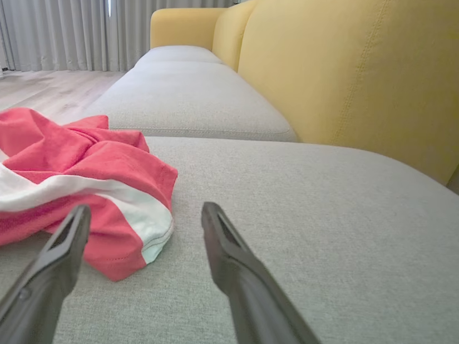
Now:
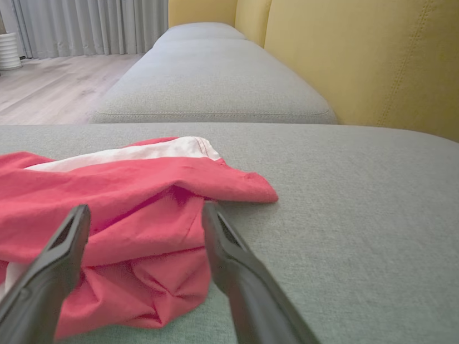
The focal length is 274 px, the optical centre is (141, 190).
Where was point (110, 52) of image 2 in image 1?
[93, 68]
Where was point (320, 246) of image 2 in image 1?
[265, 238]
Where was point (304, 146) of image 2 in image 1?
[261, 159]
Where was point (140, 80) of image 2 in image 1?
[121, 97]
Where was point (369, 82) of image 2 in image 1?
[323, 106]
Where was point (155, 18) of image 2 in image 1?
[137, 38]
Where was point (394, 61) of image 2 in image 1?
[343, 89]
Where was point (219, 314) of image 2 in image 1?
[179, 290]
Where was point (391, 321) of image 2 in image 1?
[316, 295]
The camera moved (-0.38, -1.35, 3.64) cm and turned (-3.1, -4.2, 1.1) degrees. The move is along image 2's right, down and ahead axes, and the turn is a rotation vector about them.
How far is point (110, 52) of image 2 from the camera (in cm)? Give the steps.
Match in image 1: (93, 68)
Lens distortion: small
With the camera's turn undone = (93, 68) rotated by (3.1, 4.2, -1.1) degrees = (110, 52)
Shift in x = 110 - 110 = 0 px, too small to triangulate
Depth by eye: about 350.2 cm
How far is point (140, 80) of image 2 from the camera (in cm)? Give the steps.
Match in image 1: (121, 97)
Lens distortion: small
With the camera's turn undone = (121, 97) rotated by (3.1, 4.2, -1.1) degrees = (139, 81)
Shift in x = 139 - 140 = -1 px, too small to triangulate
Depth by eye: about 73.9 cm
